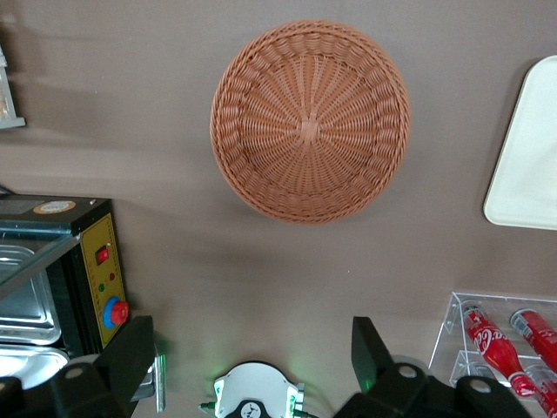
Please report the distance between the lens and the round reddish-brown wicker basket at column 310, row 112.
53.2 cm

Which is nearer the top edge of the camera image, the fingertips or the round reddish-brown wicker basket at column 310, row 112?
the round reddish-brown wicker basket at column 310, row 112

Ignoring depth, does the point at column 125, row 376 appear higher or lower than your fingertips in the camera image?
lower

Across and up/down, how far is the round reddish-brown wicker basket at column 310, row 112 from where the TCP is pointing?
right by 6.1 cm, then up by 14.7 cm

